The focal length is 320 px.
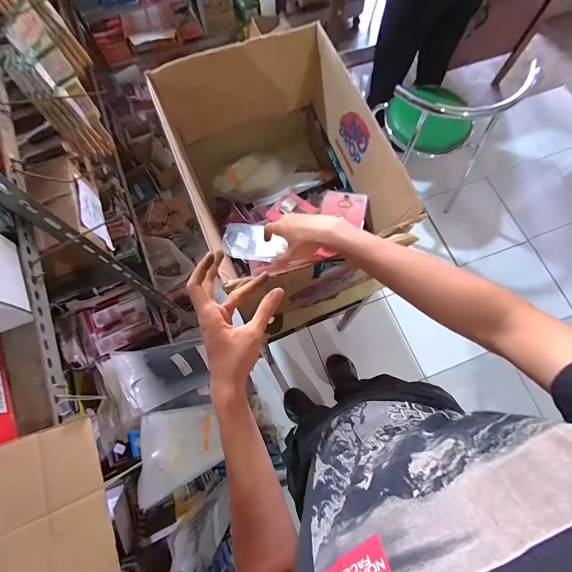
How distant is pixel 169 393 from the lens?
52.5 cm

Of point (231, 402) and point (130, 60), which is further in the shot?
point (130, 60)

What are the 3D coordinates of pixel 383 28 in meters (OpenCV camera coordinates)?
(0.388, -1.022, 1.272)

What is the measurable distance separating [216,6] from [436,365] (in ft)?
7.20

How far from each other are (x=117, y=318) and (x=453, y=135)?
4.789ft

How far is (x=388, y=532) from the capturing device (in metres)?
0.23

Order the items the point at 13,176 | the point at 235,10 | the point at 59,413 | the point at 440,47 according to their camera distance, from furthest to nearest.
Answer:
1. the point at 235,10
2. the point at 440,47
3. the point at 13,176
4. the point at 59,413

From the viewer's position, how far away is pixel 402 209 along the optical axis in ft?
1.79

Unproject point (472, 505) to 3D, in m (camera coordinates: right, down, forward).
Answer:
(0.129, 0.151, 0.221)

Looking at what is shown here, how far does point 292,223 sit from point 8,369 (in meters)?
0.43

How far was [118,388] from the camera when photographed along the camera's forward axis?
1.554 ft

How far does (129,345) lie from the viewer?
924 mm

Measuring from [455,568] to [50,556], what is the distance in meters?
0.40

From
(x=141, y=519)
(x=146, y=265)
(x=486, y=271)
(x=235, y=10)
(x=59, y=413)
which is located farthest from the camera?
(x=235, y=10)

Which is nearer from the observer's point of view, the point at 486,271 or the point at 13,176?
the point at 13,176

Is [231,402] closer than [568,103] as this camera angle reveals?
Yes

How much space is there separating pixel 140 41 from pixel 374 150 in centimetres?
184.4

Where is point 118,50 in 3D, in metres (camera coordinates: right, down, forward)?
(-0.927, -1.304, 1.769)

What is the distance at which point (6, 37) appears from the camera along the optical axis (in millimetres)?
614

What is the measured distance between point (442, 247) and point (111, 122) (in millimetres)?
1737

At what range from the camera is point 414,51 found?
1.31 metres

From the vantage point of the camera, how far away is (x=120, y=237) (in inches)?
38.13

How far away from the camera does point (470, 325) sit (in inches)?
14.02
